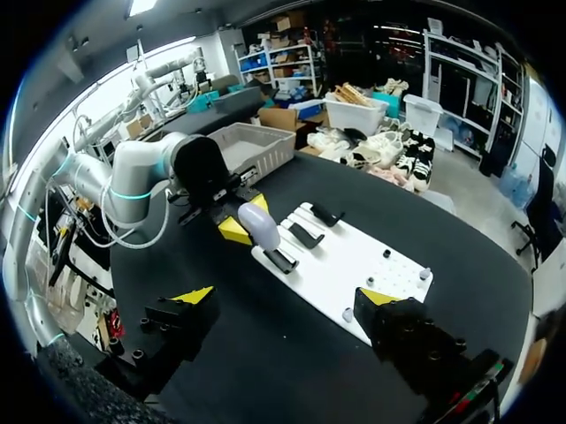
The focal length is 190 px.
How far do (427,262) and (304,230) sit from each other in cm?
24.0

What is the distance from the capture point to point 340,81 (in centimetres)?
280.0

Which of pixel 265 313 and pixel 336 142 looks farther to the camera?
pixel 336 142

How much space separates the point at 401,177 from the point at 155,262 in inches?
36.00

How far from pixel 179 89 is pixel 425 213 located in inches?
86.98

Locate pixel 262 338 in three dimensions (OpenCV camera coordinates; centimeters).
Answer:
(-3.7, 17.6, 23.9)

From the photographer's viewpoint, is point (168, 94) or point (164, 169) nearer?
point (164, 169)

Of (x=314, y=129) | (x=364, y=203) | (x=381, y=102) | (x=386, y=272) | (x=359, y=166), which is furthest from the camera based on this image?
(x=314, y=129)

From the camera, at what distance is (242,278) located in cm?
31.1

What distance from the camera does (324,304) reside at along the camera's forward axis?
25.4cm

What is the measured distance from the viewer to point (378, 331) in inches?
2.70

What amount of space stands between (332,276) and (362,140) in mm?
863

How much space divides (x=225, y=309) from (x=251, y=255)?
0.368 feet

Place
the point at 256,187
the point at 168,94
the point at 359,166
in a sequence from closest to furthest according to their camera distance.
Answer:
the point at 256,187 < the point at 359,166 < the point at 168,94

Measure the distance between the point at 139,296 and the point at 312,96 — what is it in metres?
3.836

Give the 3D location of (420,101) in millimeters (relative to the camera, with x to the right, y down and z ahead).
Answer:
(1015, -920, 918)

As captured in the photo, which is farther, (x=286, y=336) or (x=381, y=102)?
(x=381, y=102)

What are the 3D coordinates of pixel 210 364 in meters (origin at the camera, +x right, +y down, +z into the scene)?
(-0.120, 0.226, 0.213)

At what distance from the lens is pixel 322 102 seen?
78.06 inches

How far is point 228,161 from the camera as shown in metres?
0.610

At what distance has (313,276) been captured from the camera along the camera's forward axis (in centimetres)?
28.6

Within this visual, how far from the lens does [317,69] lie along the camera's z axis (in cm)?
254.7

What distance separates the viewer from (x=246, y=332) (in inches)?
9.75
